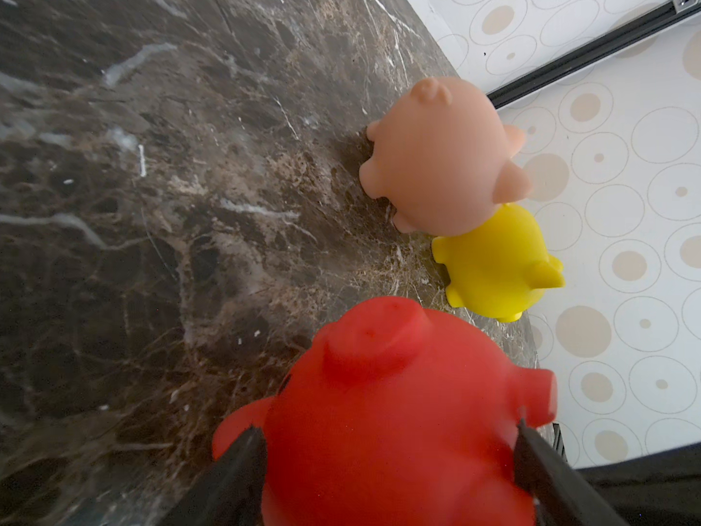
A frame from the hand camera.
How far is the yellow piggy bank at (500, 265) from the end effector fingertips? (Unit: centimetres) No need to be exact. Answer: approx 24 centimetres
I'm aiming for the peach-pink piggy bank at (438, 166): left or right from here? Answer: That's right.
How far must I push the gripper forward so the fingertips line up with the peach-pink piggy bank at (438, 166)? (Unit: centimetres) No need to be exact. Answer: Around 17 centimetres forward.
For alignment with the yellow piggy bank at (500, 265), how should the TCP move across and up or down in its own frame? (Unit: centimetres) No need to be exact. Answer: The gripper should go 11 centimetres right and 5 centimetres down.
